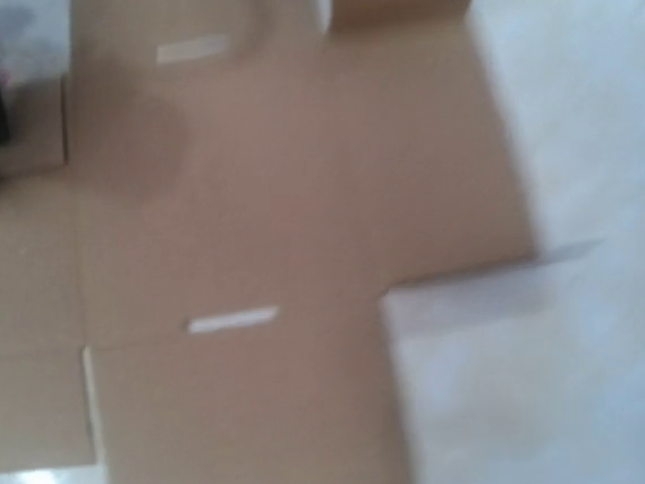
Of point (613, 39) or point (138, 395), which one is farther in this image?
point (613, 39)

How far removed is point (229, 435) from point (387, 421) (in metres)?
0.05

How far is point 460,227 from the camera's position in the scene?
0.19m

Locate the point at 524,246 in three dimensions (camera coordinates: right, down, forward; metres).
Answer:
(0.068, 0.002, 0.191)

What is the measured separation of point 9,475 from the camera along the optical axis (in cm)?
17.5

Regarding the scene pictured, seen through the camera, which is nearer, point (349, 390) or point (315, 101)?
point (349, 390)

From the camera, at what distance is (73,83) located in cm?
20.7

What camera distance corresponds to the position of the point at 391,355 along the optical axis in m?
0.18

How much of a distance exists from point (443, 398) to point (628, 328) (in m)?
0.07

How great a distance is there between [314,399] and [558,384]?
80mm

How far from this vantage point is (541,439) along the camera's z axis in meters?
0.18

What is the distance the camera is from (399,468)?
174 mm

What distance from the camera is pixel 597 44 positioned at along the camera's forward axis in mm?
211

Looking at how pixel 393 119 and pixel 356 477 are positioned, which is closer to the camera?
pixel 356 477

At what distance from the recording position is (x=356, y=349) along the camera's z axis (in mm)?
183

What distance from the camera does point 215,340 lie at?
0.18m

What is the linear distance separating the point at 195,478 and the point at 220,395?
0.093 feet

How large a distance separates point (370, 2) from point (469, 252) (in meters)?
0.10

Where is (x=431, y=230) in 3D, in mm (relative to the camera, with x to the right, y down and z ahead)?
(37, -4, 193)

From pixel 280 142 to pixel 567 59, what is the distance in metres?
0.12

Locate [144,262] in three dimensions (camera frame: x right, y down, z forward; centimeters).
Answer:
(-6.0, 0.7, 19.1)
